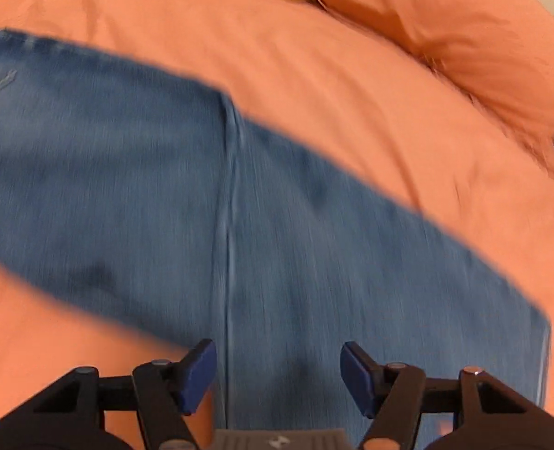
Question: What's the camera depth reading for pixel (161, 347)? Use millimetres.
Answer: Around 218mm

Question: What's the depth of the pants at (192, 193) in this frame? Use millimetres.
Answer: Around 287mm

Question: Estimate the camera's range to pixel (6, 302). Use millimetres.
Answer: Around 203mm

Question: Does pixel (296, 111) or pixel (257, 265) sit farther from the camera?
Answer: Pixel (296, 111)

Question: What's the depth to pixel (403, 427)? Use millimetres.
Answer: Around 58mm

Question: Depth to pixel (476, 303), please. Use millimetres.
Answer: Around 307mm

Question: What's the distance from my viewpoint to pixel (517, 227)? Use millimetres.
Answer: Around 404mm

